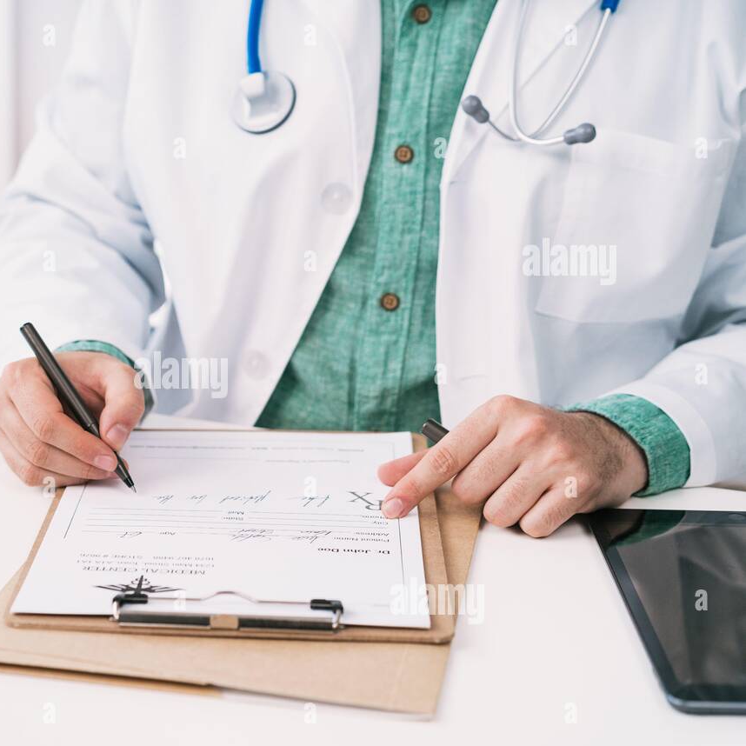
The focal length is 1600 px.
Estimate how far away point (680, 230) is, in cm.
115.5
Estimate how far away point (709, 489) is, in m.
1.00
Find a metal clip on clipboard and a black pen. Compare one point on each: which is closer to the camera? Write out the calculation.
Metal clip on clipboard: at (174, 619), depth: about 78.8 cm
Black pen: at (70, 394), depth: about 100.1 cm
Compare the depths: 78.8 < 100.1
Answer: metal clip on clipboard
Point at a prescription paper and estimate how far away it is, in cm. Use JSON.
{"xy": [236, 531], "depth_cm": 88.1}
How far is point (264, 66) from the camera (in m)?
1.21
